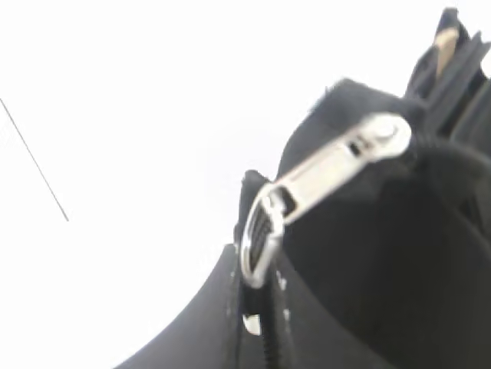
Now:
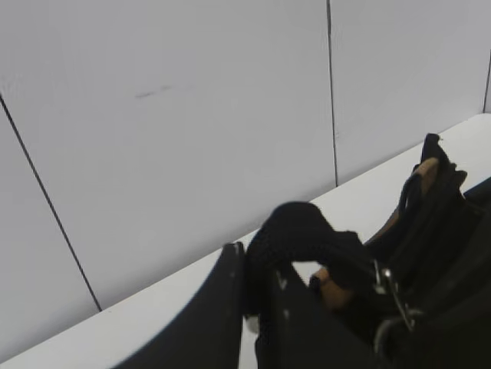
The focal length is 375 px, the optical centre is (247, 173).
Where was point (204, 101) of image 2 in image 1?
out of view
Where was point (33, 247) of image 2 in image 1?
out of view
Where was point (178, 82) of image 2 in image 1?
out of view
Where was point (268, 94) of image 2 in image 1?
out of view
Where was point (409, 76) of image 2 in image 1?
out of view
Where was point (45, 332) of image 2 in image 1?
out of view
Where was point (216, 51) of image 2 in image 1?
out of view
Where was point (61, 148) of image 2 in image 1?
out of view
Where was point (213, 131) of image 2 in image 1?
out of view
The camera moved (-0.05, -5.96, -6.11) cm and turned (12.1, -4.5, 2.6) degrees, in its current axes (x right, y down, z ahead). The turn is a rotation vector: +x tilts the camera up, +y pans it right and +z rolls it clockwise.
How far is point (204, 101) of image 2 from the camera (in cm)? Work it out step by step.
Same point in image 1: out of view, so can't triangulate
Estimated depth ≈ 53.1 cm
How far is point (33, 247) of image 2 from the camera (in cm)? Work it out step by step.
Same point in image 1: out of view, so can't triangulate
Estimated depth ≈ 47.3 cm
